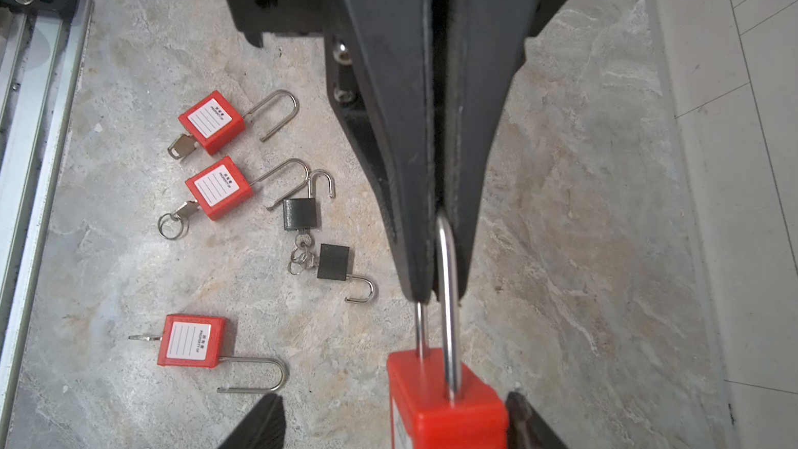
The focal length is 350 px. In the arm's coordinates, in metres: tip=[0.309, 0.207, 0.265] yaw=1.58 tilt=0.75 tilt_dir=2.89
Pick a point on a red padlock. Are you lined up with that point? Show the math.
Red padlock: at (446, 430)
Where the gripper would land, going straight down: (379, 414)
Error right in the image: about 0.008 m
Error up in the image: about 0.003 m
Image right, in the arm's axes = (cos(yaw), sin(yaw)) = (cos(1.58), sin(1.58)) = (-0.009, 1.000)
Image up, in the arm's axes = (-sin(yaw), cos(yaw)) = (-1.000, -0.009)
Move = error right * image right + error up * image up = 0.008 * (-0.009, 1.000) + 0.003 * (-1.000, -0.009) = (-0.003, 0.008) m
Goal = tip + move = (0.309, 0.207) + (-0.003, 0.008) = (0.306, 0.215) m
Length of the move = sqrt((-0.003)^2 + 0.008^2) = 0.009 m
Lined up (within 0.02 m)? 0.009 < 0.02, so yes
